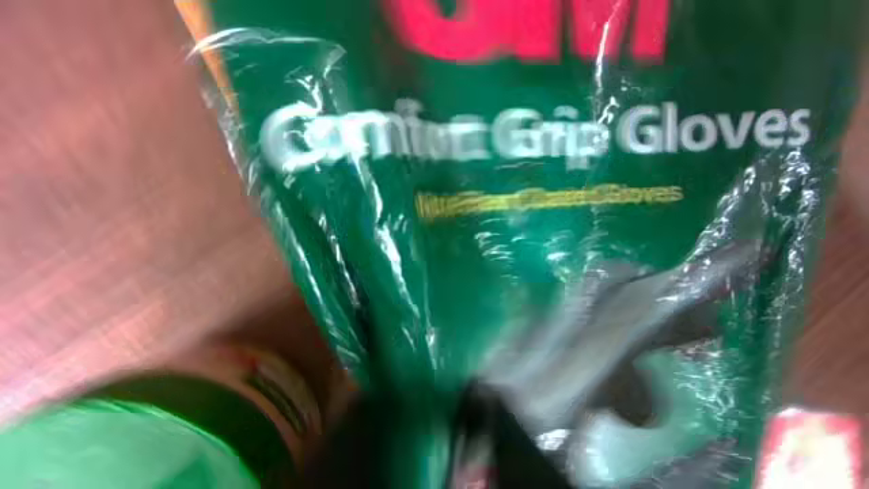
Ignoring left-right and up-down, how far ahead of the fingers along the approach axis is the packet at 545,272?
Estimated 3.4 inches.
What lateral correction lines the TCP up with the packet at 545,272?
For the packet at 545,272: 1.8 inches to the right.
